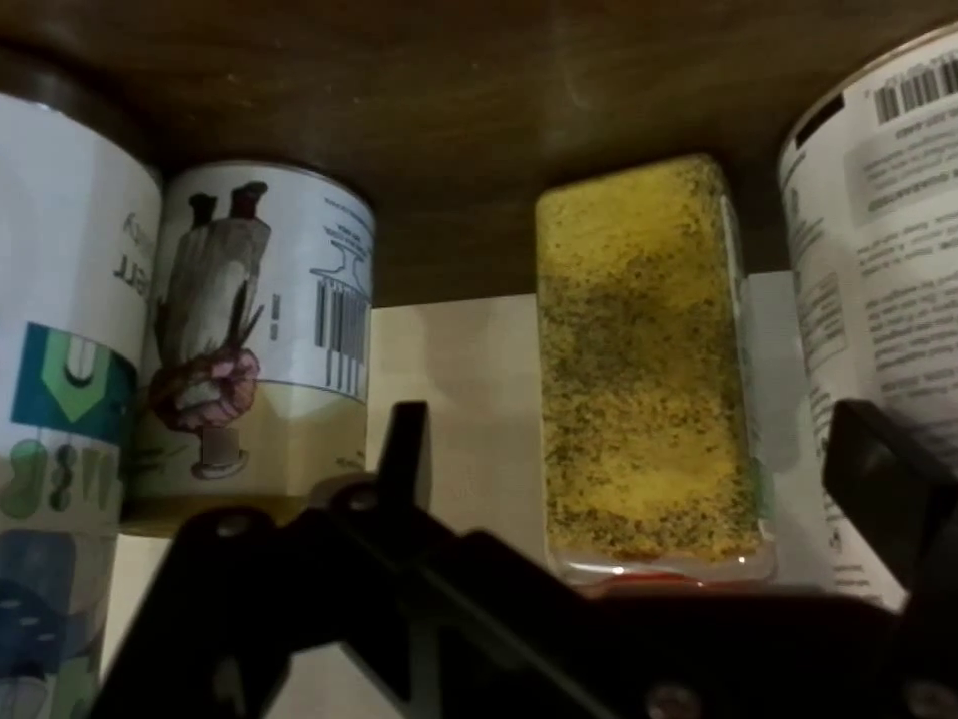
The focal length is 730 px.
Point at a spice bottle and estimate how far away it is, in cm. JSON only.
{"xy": [641, 341], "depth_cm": 19.6}
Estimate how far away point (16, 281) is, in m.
0.151
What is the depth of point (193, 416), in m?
0.189
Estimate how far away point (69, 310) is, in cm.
15.9
